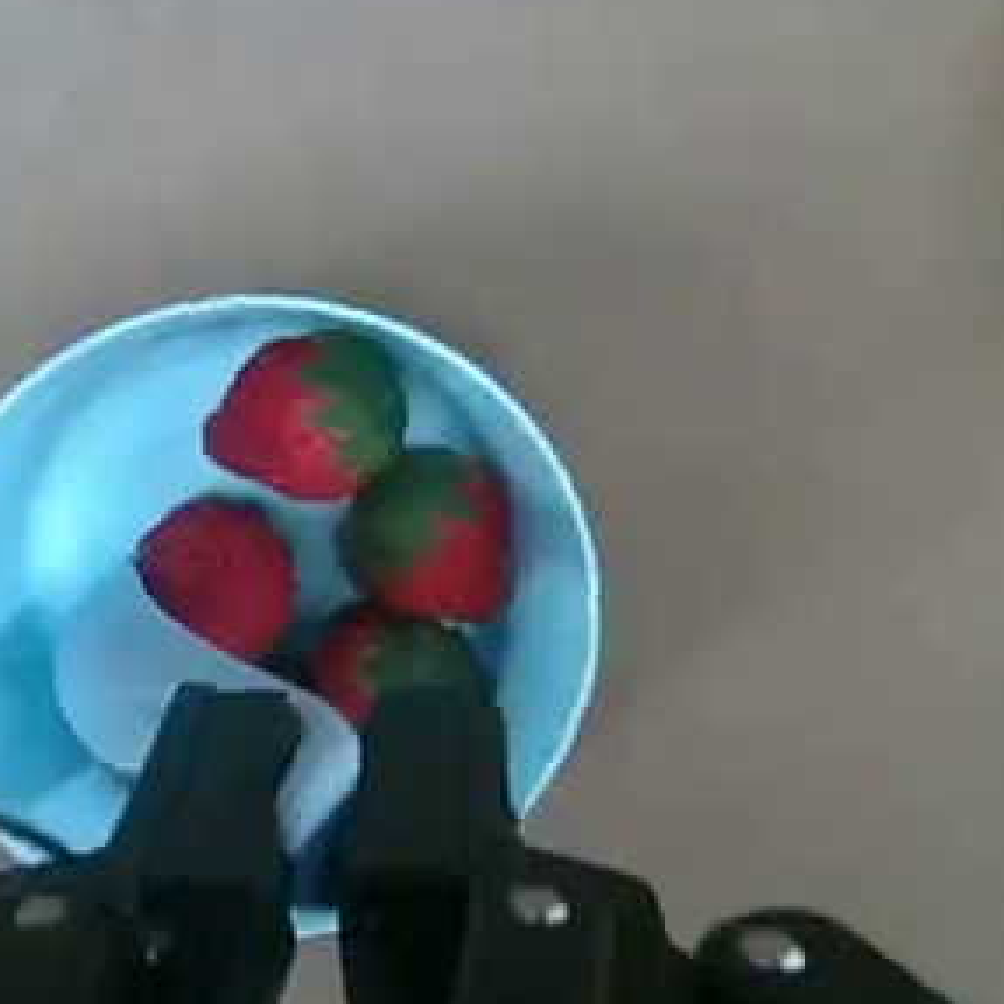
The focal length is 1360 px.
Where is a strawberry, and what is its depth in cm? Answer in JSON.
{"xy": [309, 421], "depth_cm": 24.0}
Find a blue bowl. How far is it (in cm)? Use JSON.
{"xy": [82, 456], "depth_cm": 25.9}
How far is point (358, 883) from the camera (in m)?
0.113
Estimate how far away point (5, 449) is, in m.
0.234
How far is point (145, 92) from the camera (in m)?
0.262
